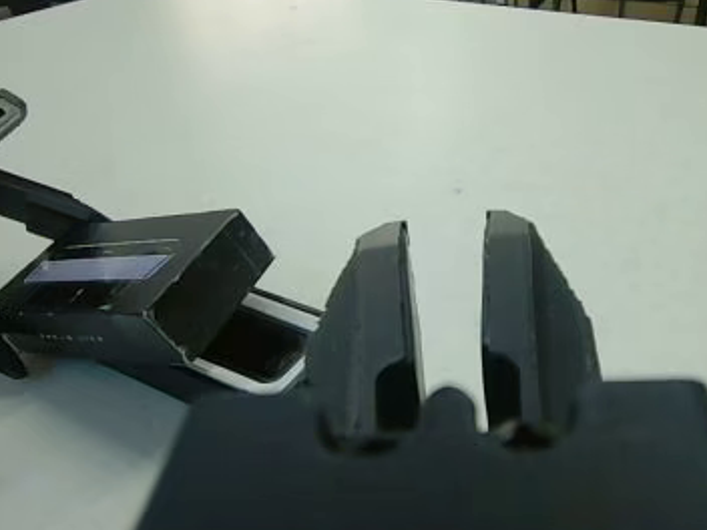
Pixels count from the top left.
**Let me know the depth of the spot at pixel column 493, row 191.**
approximately 13.5 inches

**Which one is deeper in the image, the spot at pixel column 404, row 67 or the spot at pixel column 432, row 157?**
the spot at pixel column 404, row 67

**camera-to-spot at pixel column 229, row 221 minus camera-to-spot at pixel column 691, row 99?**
approximately -7.0 inches

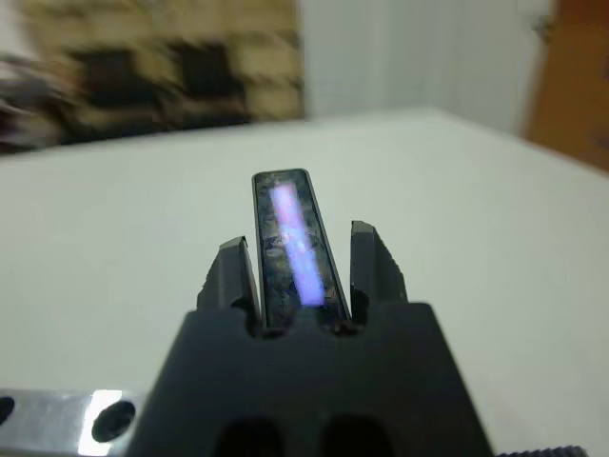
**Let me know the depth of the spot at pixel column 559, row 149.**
approximately 57.1 inches

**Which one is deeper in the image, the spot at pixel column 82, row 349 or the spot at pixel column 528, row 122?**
the spot at pixel column 528, row 122

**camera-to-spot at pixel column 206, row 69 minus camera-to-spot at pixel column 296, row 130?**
approximately 65.1 inches

